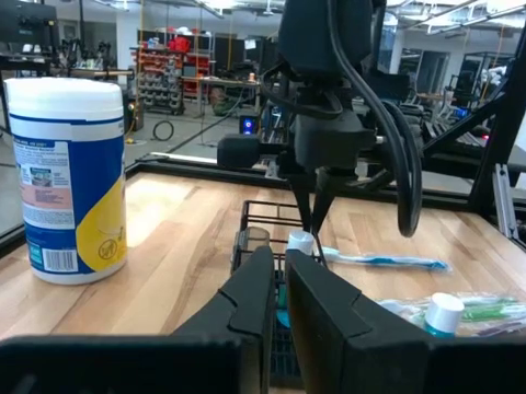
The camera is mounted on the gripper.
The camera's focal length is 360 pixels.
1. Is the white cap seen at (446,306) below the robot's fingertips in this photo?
yes
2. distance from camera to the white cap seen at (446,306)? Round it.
approximately 34 centimeters
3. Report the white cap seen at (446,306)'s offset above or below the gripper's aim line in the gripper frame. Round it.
down 16 centimeters
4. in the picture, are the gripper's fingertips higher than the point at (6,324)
yes
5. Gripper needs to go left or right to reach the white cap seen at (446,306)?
right
